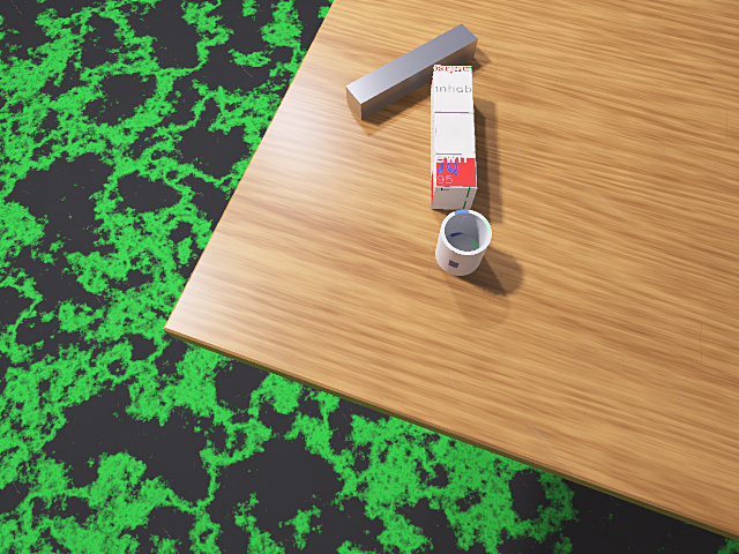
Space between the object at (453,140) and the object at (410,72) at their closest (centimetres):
1 cm
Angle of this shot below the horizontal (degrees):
68 degrees
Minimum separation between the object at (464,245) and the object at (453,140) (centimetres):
2 cm
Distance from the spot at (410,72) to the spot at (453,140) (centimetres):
9 cm
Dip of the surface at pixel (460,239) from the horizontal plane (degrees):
2 degrees
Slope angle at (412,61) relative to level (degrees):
0 degrees
